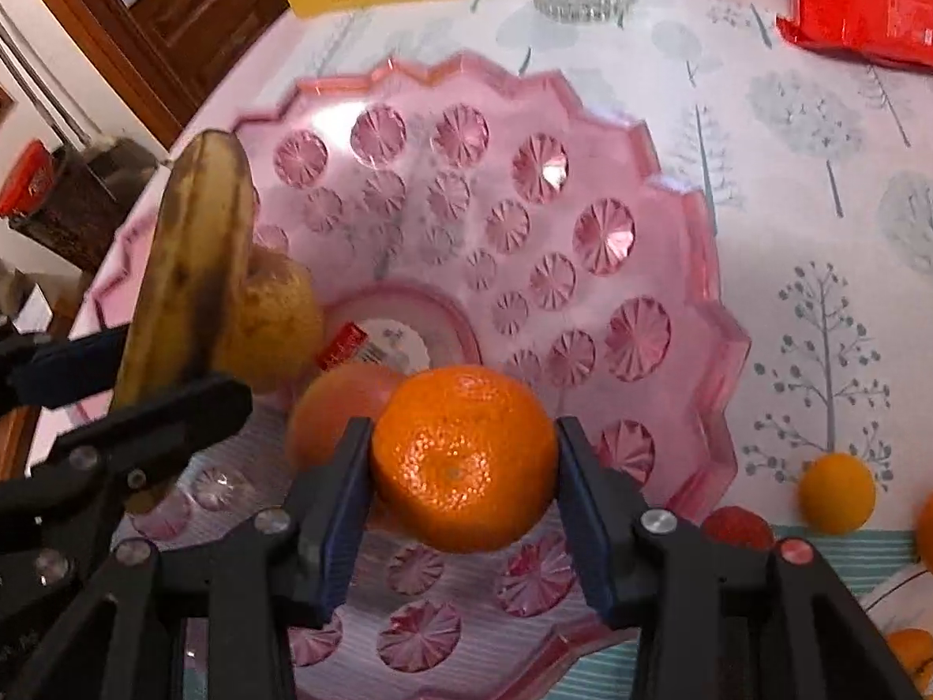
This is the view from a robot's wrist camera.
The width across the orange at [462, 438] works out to 4.2 centimeters.
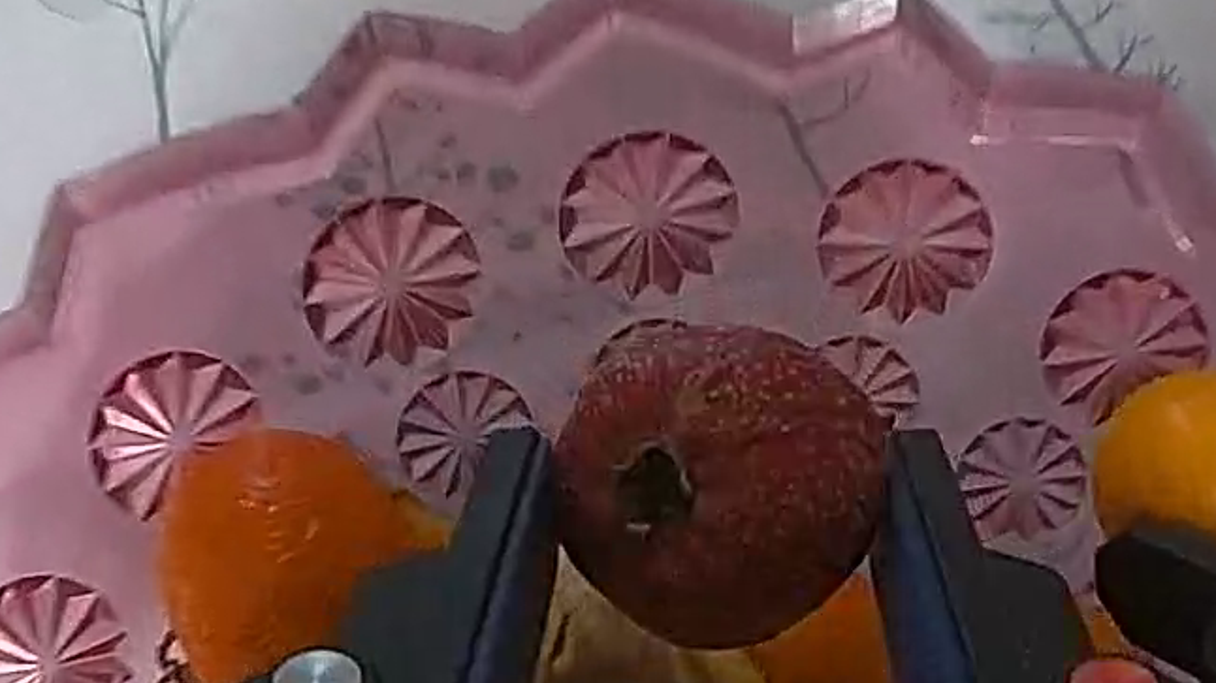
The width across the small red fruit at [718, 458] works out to 3.2 centimeters.
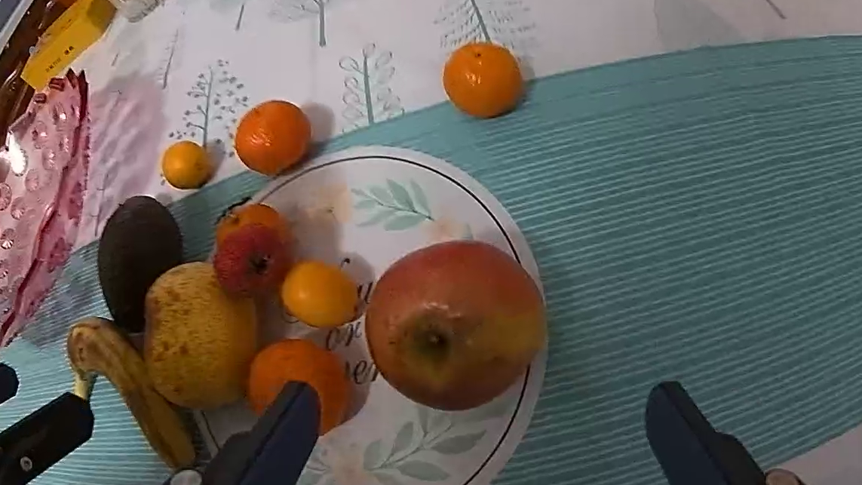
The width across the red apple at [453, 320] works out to 6.5 centimeters.
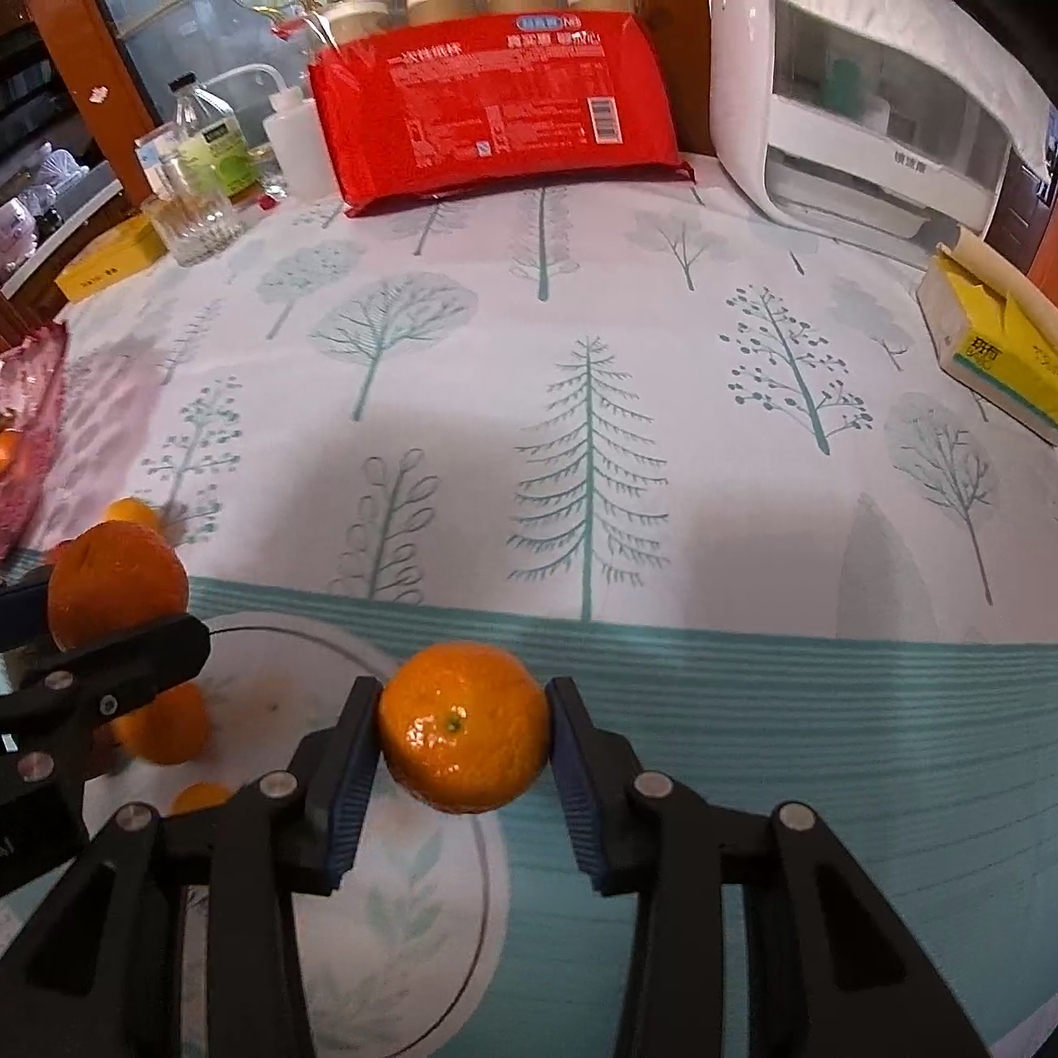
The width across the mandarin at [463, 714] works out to 3.7 centimeters.
